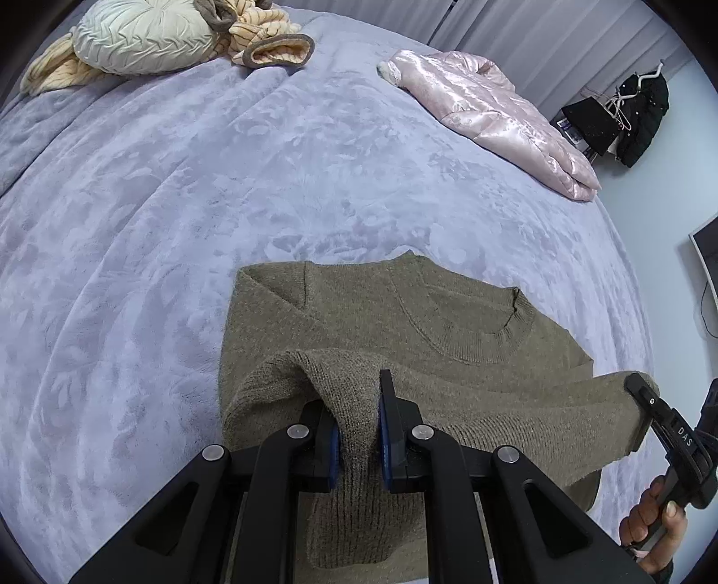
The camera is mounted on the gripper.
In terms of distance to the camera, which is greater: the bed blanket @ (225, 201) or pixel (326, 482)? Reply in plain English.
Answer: I think the bed blanket @ (225, 201).
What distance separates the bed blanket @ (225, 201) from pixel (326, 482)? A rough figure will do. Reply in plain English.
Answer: roughly 23 cm
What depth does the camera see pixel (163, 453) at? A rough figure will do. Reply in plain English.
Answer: 13 cm from the camera.
